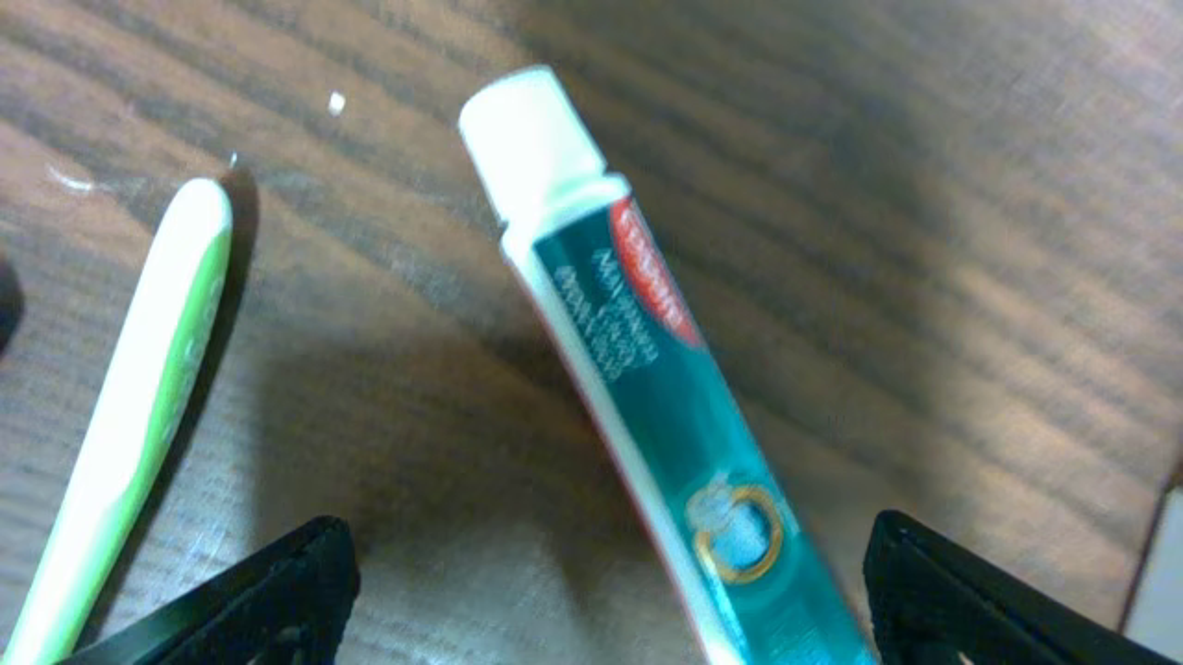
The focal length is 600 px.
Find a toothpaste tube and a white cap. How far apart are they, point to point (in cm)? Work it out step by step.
Toothpaste tube: pixel (762, 599), depth ≈ 9.5 cm
White cap: pixel (524, 132), depth ≈ 8.8 cm
Offset across the image ≈ 8.1 cm
Depth offset = 9.5 - 8.8 = 0.7 cm
Distance = √(offset across the image² + depth offset²) = √(8.1² + 0.7²) = 8.1 cm
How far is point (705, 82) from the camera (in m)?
0.114
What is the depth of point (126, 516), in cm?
8.8
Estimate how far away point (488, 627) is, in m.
0.104
